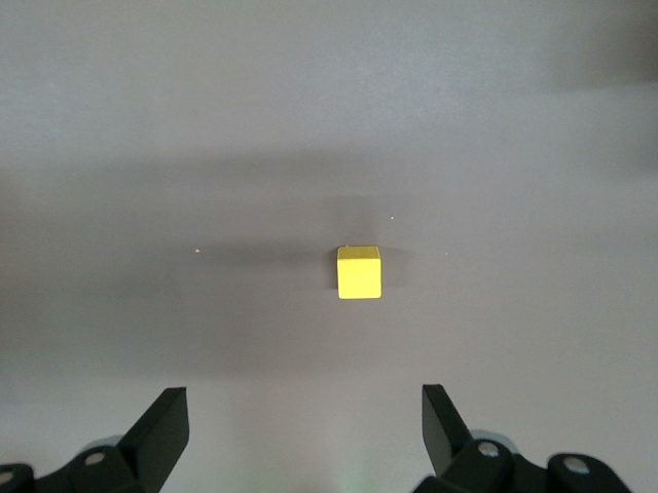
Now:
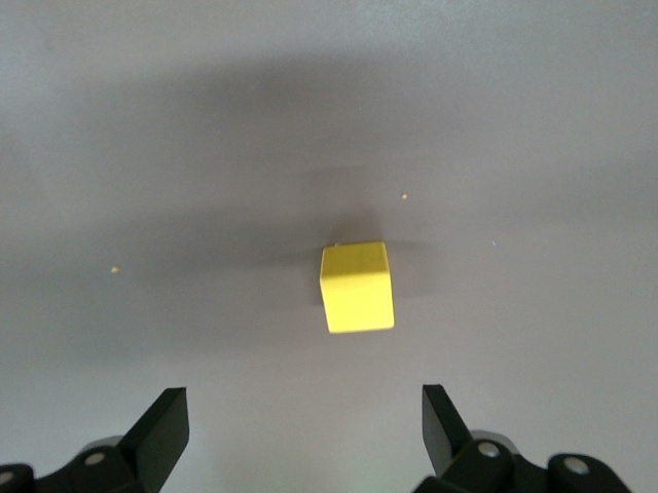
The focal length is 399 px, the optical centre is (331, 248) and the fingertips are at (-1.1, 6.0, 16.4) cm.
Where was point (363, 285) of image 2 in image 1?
[363, 265]
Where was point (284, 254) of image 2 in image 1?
[311, 250]
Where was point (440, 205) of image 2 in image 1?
[415, 225]
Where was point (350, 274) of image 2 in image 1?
[355, 258]
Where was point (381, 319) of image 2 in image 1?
[374, 291]
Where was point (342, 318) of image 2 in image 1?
[348, 288]
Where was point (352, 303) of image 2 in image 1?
[355, 277]
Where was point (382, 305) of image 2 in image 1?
[375, 280]
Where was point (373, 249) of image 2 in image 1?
[370, 248]
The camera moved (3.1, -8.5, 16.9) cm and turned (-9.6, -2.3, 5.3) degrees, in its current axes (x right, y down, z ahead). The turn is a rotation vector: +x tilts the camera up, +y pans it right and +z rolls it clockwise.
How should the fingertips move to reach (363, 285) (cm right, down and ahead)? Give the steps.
In image 1: (363, 265)
Lens distortion: small
Without the rotation = (363, 265) rotated by (9.6, 2.3, -5.3) degrees = (378, 194)
Shift in y = 194 - 285 = -91 px
Pixels from centre = 194 - 248 = -54 px
Depth = (focal length * move down - pixels from centre * move ahead) / shift = (399 * (-8.5) - (-54) * 16.9) / (-91) = (-3391.5 - (-912.6)) / (-91) = -2478.9 / (-91) = 27.2 cm
Right of the camera = (x - centre x) * depth / focal length = (363 - 331) * 27.2 / 399 = 2.2 cm
Down from the camera = (y - centre y) * depth / focal length = (285 - 248) * 27.2 / 399 = 2.5 cm
Offset = (right, down, depth) - fingertips = (2.2, 2.5, 27.2) - (-1.1, 6.0, 16.4) = (3.3, -3.5, 10.8) cm
Would closing now pinch that exact spot? no
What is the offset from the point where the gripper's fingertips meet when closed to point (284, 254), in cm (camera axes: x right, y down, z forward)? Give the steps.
In image 1: (311, 250)
Lens distortion: small
Without the rotation = (311, 250) rotated by (9.6, 2.3, -5.3) degrees = (324, 184)
Shift in y = 184 - 254 = -70 px
Pixels from centre = 184 - 248 = -64 px
Depth = (focal length * move down - pixels from centre * move ahead) / shift = (399 * (-8.5) - (-64) * 16.9) / (-70) = (-3391.5 - (-1081.6)) / (-70) = -2309.9 / (-70) = 33.0 cm
Right of the camera = (x - centre x) * depth / focal length = (284 - 331) * 33.0 / 399 = -3.9 cm
Down from the camera = (y - centre y) * depth / focal length = (254 - 248) * 33.0 / 399 = 0.5 cm
Offset = (right, down, depth) - fingertips = (-3.9, 0.5, 33.0) - (-1.1, 6.0, 16.4) = (-2.8, -5.5, 16.6) cm
Would closing now pinch that exact spot? no
